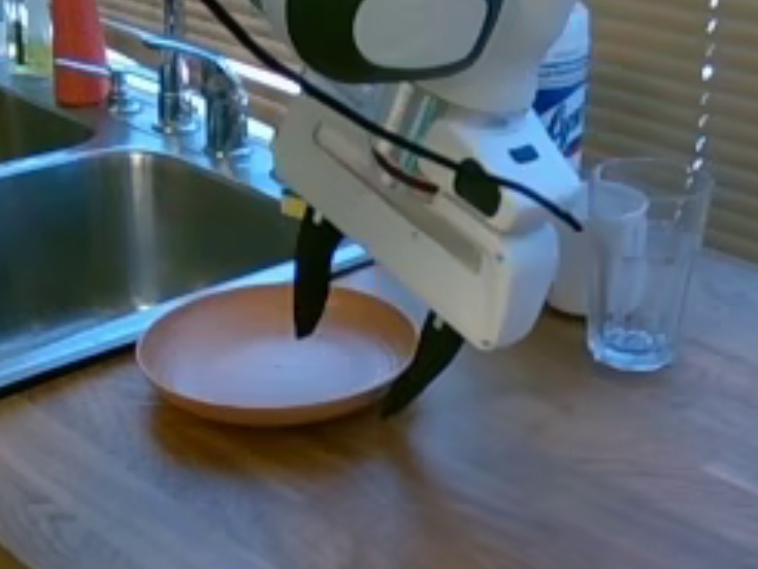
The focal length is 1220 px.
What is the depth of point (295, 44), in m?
0.550
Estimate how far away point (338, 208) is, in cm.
72.6
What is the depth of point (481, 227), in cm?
64.5
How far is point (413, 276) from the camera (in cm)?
70.2
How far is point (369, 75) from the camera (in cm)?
55.9
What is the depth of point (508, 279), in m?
0.649
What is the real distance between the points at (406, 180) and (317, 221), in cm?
10.2
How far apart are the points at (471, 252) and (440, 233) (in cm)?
2.4
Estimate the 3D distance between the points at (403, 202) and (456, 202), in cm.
5.2
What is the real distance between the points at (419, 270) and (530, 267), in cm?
7.6
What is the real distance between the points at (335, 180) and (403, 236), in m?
0.060
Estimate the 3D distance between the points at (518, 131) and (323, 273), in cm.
17.4
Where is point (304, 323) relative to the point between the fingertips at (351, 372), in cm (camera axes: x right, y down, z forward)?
-3.0, -3.2, -0.1
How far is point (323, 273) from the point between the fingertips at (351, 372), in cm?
6.7
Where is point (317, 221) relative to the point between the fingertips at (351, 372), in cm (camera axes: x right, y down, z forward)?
-1.9, -9.1, -3.9
